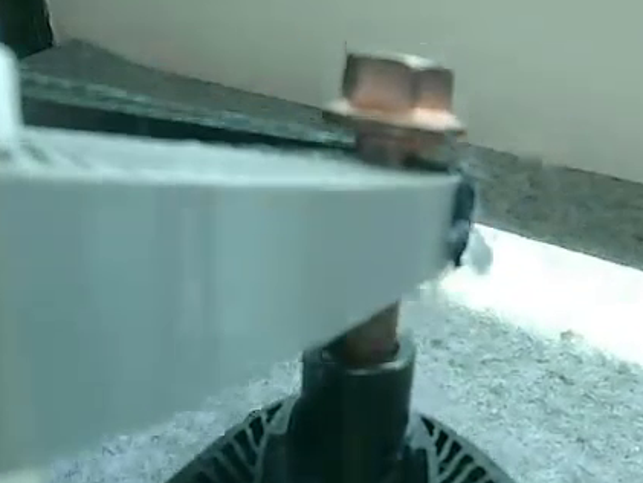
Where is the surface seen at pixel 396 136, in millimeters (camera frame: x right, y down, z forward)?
(10, -14, 91)

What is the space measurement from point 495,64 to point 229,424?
311mm

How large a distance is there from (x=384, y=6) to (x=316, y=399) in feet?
1.44

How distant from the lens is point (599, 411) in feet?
0.89

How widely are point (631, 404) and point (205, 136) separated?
0.24m

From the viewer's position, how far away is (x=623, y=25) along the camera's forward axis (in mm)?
407

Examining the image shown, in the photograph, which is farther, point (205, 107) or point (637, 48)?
point (205, 107)

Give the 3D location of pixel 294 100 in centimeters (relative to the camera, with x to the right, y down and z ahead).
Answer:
(-2.2, -11.7, 59.0)

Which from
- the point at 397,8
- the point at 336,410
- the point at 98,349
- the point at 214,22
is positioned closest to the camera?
the point at 98,349

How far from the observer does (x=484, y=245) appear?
0.36 meters

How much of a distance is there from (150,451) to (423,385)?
0.11m

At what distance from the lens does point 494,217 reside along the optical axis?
1.353 feet

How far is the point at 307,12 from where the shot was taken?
0.54 meters

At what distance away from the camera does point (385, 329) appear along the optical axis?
0.350 ft

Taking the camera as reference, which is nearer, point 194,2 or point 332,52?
point 332,52

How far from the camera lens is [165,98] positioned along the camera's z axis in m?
0.61

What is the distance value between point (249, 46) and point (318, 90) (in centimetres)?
7.3

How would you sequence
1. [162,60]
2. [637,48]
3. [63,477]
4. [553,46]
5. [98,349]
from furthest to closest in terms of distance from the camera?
[162,60] → [553,46] → [637,48] → [63,477] → [98,349]

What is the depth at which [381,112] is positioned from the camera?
0.298 feet

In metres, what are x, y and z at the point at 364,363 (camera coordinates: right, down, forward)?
(0.007, 0.019, 0.107)

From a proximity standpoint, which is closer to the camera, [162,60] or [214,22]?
[214,22]

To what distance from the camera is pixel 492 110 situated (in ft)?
1.59

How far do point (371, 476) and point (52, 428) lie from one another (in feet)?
0.23
